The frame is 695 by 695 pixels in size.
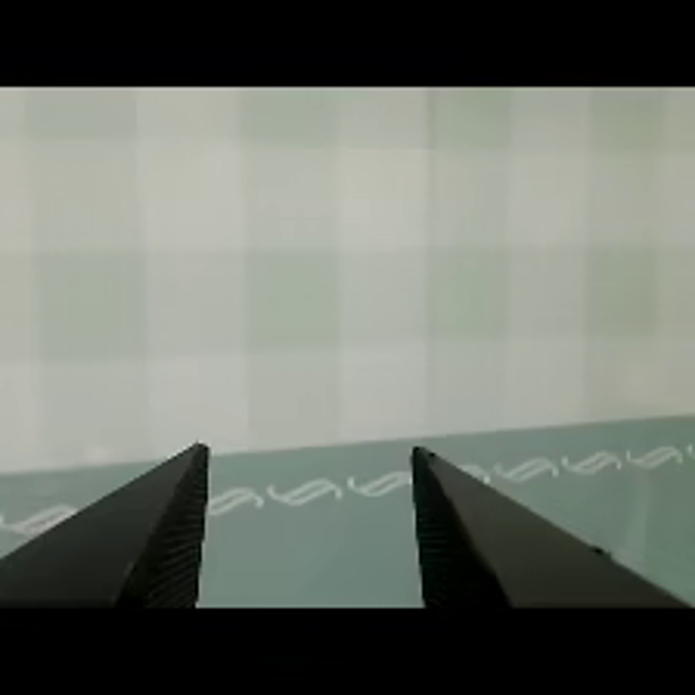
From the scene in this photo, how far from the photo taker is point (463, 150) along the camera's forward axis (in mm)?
318

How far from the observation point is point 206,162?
0.950 ft

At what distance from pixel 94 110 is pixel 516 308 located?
0.634ft

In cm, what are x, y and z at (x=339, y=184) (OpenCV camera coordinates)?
(0.6, -7.2, 30.5)

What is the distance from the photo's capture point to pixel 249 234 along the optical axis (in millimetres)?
297

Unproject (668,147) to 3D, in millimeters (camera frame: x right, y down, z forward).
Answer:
(159, -98, 344)

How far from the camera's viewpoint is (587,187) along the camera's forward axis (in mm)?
336

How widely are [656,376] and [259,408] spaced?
0.633 feet

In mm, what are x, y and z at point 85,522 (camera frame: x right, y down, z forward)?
(-28, 19, 87)

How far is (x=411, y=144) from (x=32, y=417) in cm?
18.7

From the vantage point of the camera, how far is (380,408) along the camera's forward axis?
321 millimetres

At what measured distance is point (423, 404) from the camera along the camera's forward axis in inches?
12.84

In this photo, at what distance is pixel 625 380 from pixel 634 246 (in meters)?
0.06

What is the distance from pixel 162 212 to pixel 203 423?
0.277 feet

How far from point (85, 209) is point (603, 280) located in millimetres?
228

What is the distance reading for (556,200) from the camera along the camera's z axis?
0.33 metres

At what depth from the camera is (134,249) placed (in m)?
0.29

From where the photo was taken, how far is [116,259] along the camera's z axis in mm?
284
